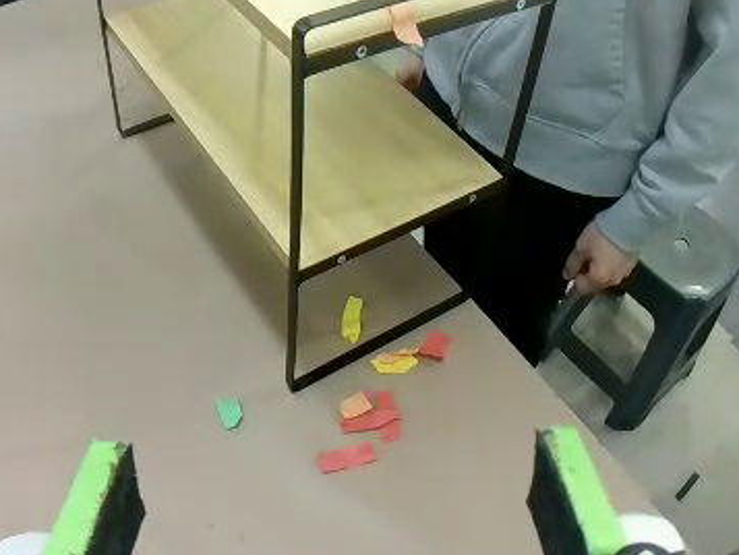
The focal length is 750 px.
Is the surface at (580, 386) further back in the scene than the surface at (582, 121)?
yes

Could you tell me how far apart the surface at (580, 386) and the surface at (456, 108) really are?
38.3 inches

What's the depth to the surface at (564, 187)?
34.9 inches

